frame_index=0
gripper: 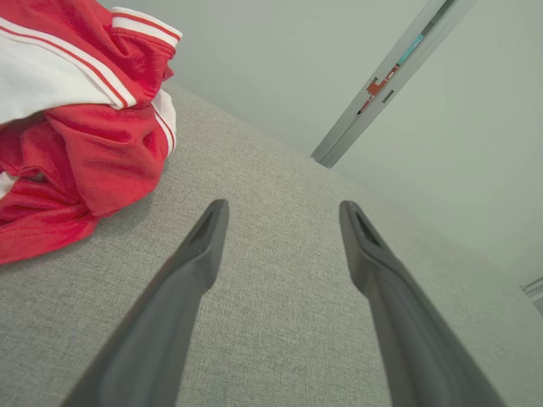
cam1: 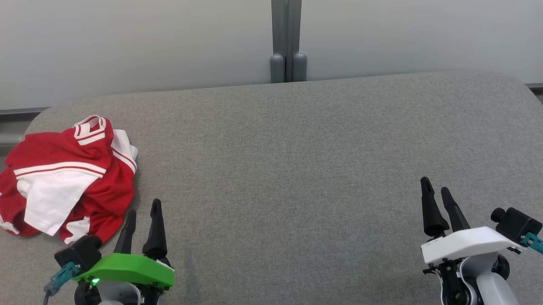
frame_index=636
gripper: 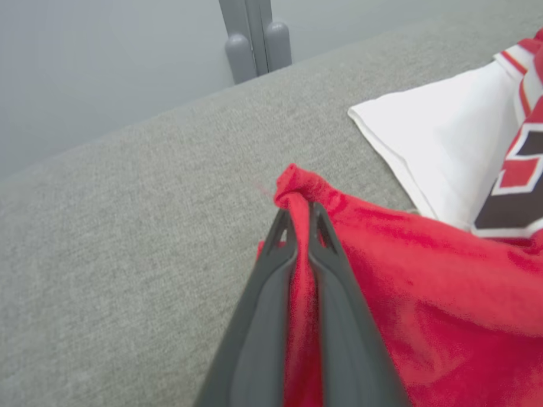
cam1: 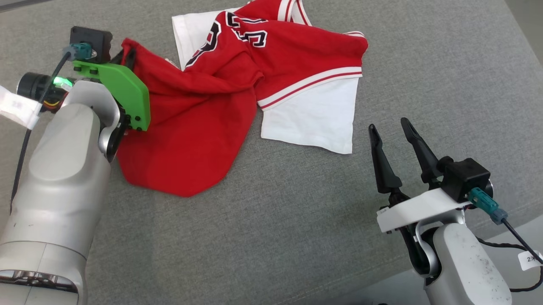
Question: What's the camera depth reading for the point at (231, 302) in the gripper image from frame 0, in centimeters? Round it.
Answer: Approx. 21 cm.

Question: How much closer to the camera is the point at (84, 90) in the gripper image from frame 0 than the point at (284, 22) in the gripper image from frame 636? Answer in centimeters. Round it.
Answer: 29 cm.

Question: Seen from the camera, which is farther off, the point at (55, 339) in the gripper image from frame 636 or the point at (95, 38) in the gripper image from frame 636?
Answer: The point at (95, 38) in the gripper image from frame 636.

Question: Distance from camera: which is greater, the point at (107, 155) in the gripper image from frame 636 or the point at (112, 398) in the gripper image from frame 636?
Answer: The point at (107, 155) in the gripper image from frame 636.

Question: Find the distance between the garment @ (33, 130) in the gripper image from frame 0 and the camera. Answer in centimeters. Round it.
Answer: Approx. 16 cm.

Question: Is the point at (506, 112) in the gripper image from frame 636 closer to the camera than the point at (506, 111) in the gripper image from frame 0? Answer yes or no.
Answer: Yes.

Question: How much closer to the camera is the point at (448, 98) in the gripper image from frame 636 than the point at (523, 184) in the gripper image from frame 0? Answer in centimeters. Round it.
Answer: 62 cm.

